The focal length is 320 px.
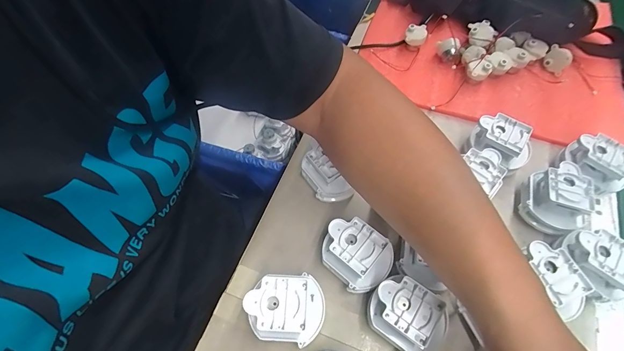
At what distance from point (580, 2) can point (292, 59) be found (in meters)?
0.540

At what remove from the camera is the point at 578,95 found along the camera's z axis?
46.6 cm

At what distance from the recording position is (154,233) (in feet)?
0.869

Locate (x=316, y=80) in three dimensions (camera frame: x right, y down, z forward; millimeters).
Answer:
(3, -75, 256)

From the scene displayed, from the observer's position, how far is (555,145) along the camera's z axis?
16.99 inches

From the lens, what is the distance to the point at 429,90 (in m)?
0.473

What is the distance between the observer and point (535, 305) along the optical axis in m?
0.193

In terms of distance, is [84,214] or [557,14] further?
[557,14]

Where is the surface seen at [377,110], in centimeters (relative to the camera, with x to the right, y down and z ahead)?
(5.1, -5.0, 24.9)

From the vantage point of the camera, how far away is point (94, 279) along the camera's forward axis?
203mm

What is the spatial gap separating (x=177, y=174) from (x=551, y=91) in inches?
19.96

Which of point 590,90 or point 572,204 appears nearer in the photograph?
point 572,204

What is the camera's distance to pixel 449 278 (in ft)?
0.740

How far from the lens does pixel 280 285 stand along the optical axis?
291 millimetres

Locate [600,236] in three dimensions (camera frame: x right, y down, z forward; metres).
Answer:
(0.283, 0.060, 0.316)

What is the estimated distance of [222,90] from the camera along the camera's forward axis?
27.4 centimetres

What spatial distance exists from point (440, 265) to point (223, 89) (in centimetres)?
21.9

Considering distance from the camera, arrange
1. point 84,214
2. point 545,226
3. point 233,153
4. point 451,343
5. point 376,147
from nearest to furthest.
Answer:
point 84,214 → point 376,147 → point 451,343 → point 545,226 → point 233,153

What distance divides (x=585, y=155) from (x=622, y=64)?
0.254 metres

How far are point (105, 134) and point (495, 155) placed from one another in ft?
1.222

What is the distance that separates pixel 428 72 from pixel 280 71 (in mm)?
328

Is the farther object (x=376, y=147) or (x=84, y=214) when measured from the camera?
(x=376, y=147)

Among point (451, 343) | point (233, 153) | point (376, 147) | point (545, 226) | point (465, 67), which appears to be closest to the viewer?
point (376, 147)
